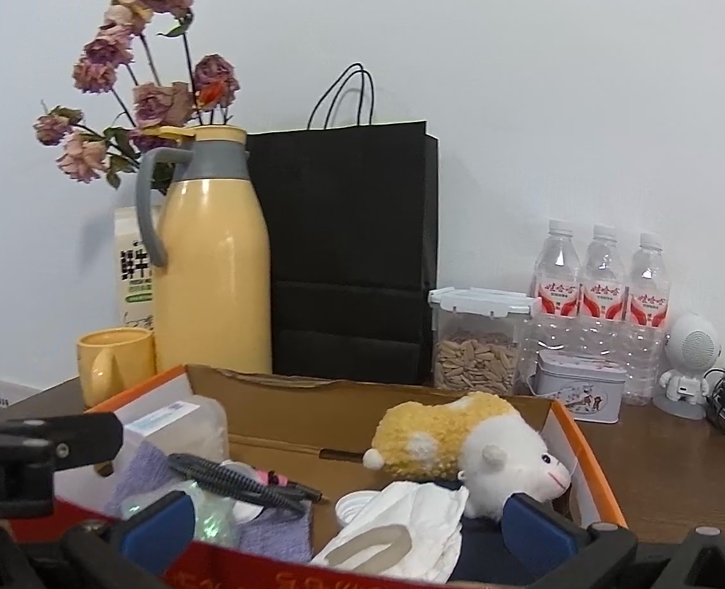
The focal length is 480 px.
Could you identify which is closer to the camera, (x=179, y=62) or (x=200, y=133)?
(x=200, y=133)

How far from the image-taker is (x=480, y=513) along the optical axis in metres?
0.239

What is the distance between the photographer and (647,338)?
1.732 ft

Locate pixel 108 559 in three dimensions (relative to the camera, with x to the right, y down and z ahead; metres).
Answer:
(-0.045, 0.044, 0.064)

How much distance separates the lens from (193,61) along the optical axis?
0.719 m

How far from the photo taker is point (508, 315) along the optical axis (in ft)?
1.631

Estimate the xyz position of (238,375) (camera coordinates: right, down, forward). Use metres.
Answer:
(-0.107, 0.069, 0.396)

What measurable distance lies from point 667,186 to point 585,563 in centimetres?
64.4

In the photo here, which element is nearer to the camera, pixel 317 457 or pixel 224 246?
pixel 317 457

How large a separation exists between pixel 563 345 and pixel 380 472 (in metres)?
0.324

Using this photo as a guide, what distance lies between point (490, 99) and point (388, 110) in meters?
0.143

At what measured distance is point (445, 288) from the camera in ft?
1.943

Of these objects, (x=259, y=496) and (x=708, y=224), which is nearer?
(x=259, y=496)

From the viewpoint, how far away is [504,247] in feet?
2.048

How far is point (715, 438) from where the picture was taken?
0.438 metres

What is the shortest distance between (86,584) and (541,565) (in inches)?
3.98

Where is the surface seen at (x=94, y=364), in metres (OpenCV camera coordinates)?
(-0.276, 0.062, 0.431)

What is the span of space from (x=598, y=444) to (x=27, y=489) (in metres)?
0.479

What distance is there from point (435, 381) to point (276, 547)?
1.165ft

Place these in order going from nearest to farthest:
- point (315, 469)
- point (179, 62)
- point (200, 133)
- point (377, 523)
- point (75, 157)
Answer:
1. point (377, 523)
2. point (315, 469)
3. point (200, 133)
4. point (75, 157)
5. point (179, 62)

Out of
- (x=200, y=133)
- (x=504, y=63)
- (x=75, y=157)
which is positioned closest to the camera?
(x=200, y=133)

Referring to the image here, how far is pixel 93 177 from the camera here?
571 millimetres

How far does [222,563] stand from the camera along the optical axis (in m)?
0.158
